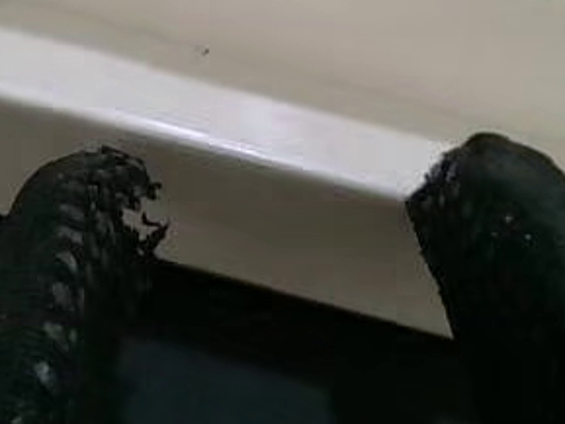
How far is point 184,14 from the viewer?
154mm

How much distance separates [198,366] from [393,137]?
60 millimetres

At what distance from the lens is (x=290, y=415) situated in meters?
0.117

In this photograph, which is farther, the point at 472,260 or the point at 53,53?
the point at 53,53

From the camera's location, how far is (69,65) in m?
0.148

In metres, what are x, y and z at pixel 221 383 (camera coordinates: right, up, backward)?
(-0.009, -0.025, -0.117)

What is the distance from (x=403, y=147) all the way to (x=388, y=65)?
0.055 feet

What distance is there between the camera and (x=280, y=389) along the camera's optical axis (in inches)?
4.67

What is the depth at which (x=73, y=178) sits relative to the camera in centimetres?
8.5

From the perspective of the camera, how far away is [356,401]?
120 millimetres

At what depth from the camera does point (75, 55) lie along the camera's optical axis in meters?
0.151

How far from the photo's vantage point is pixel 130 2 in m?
0.154

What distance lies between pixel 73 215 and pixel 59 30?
8.7cm

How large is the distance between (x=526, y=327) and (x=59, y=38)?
113 mm

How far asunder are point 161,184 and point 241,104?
0.175 feet

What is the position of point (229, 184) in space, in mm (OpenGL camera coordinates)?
(-7, 4, -103)

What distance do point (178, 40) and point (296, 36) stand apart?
2.4 cm

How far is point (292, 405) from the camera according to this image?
11.8 cm

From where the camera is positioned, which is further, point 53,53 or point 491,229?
point 53,53

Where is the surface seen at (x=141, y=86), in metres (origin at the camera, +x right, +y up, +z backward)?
(-0.027, 0.024, -0.149)
